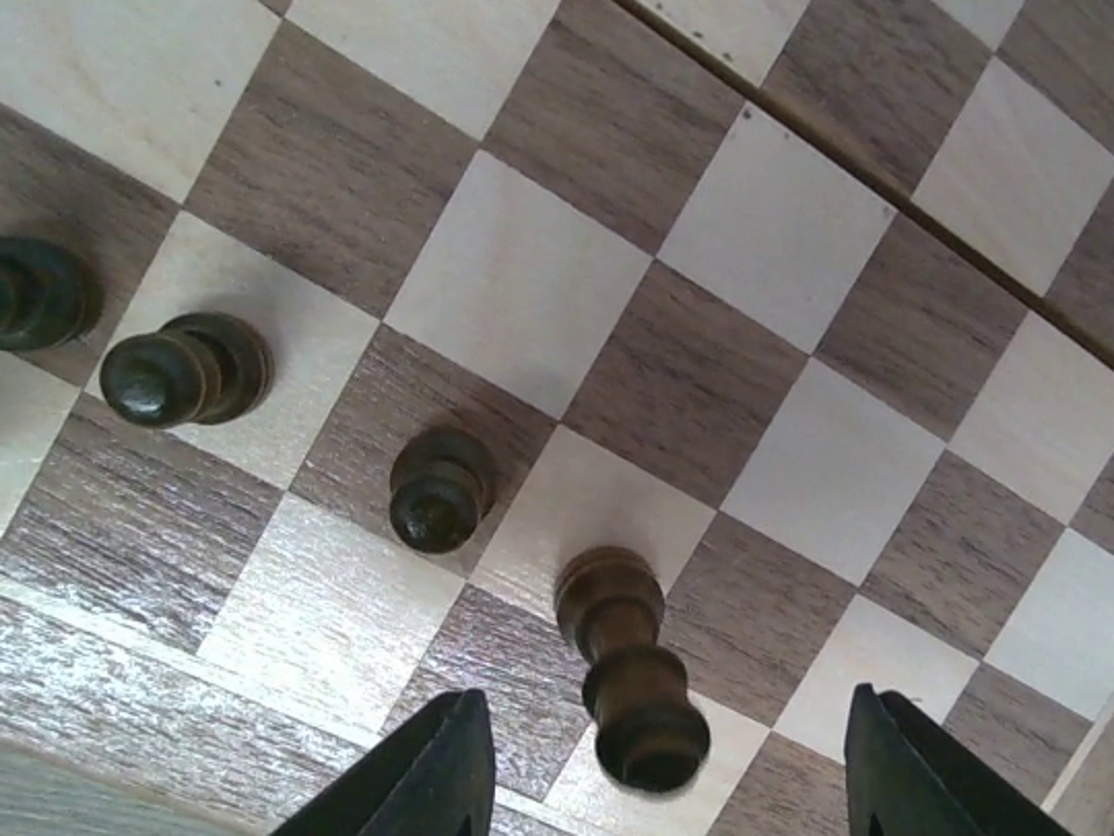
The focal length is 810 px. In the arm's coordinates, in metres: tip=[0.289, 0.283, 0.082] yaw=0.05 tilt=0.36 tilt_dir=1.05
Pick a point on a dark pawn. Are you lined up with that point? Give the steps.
Dark pawn: at (203, 368)
Spot straight below the gripper: (669, 740)
Offset right in the picture ≈ -0.054 m
Offset up in the picture ≈ 0.044 m
Picture right, in the arm's axes = (cos(yaw), sin(yaw)) = (cos(0.05), sin(0.05)) = (0.999, 0.050)
Picture up, in the arm's axes = (-sin(yaw), cos(yaw)) = (-0.050, 0.999)
Move = offset right * picture right + offset up * picture up = -0.054 * (0.999, 0.050) + 0.044 * (-0.050, 0.999) = (-0.056, 0.041) m
Target = tip + move = (0.289, 0.283) + (-0.056, 0.041) = (0.233, 0.324) m
Distance to move = sqrt((-0.056)^2 + 0.041^2) = 0.069 m
Lined up (within 0.02 m)? 0.069 >= 0.02, so no
